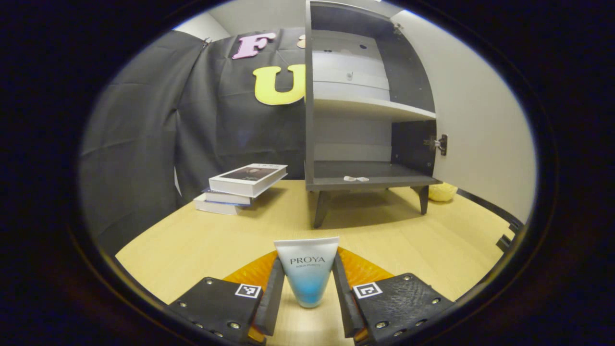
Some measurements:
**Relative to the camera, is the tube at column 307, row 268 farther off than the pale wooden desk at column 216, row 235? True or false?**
false

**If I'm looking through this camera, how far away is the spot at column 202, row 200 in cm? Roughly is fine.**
40

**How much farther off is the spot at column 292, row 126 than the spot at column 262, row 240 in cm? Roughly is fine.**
41

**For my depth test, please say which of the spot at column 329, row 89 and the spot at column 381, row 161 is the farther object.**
spot at column 381, row 161

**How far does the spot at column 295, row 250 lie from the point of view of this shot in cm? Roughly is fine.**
11

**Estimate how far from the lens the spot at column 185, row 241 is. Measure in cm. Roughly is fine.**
25

